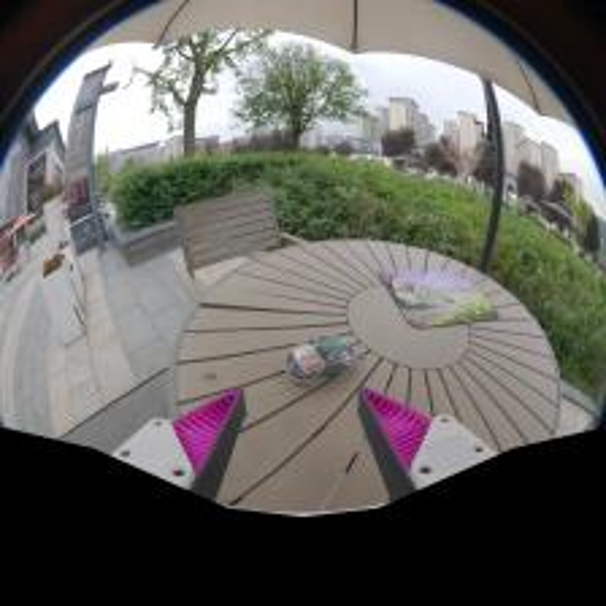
| depth at the point at <242, 247> (millimeters) | 1073 |
| the point at <488, 244> range from camera (millimeters) | 816 |
| distance camera to the point at <282, 382> (millimeters) | 295 |
| range offset the point at <396, 150> behind the point at <401, 223> (millimeters) | 3078 |
| z offset the point at <288, 158> from the point at <390, 244> (millimeters) | 2832 |
| est. distance the point at <396, 150> to the point at <401, 223> (millimeters) | 4792 |
| Euclidean distance the point at <390, 244> to the point at <488, 244> (millimeters) | 577 |
